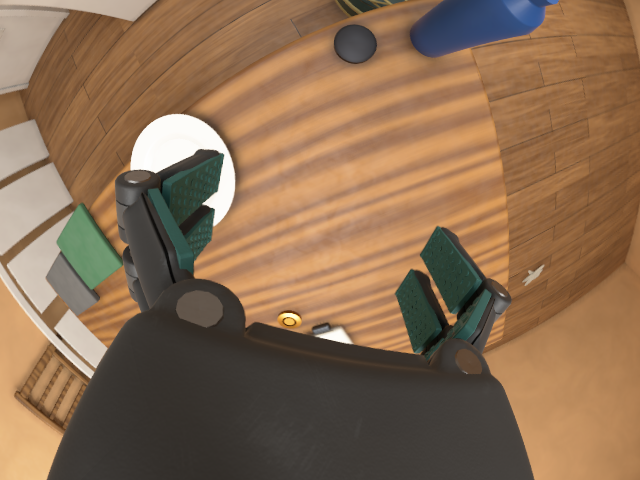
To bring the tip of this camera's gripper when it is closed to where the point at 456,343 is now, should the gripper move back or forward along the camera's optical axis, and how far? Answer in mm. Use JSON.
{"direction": "back", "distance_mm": 79}

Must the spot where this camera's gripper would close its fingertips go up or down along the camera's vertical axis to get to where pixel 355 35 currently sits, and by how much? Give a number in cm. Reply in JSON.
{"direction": "up", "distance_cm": 30.3}

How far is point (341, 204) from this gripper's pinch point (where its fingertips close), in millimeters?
334

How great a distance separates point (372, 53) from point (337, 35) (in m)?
0.060

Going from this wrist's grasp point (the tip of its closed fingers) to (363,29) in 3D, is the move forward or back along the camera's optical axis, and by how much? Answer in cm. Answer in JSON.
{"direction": "forward", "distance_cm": 15.5}

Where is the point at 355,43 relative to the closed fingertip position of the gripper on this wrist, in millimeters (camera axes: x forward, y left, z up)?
(168, -53, 291)

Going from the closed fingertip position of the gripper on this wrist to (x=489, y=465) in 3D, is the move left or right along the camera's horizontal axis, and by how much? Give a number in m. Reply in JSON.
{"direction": "right", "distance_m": 0.027}

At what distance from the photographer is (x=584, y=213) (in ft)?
3.908

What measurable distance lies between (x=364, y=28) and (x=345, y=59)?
0.062 meters

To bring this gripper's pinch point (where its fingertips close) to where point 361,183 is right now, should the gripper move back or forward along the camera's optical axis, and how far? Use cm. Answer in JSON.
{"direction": "forward", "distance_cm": 30.4}

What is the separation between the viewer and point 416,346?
0.110 meters

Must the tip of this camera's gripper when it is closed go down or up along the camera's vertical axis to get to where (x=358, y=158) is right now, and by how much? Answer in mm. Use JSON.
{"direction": "up", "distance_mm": 134}

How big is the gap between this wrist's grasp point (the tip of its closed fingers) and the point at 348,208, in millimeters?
338

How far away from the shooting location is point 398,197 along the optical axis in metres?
0.444

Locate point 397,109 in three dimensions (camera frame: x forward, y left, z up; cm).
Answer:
(36.4, -12.7, 21.4)

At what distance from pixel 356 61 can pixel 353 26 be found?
60 millimetres

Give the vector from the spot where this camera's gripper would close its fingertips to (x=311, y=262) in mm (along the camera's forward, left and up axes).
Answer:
(393, 18, -51)

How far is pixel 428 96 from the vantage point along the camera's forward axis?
13.70 inches

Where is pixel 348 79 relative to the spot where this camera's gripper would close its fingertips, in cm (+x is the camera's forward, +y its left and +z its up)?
(21.4, -4.4, 25.0)

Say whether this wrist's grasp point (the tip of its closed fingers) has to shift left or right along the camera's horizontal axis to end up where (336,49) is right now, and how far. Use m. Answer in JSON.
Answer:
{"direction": "right", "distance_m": 0.024}
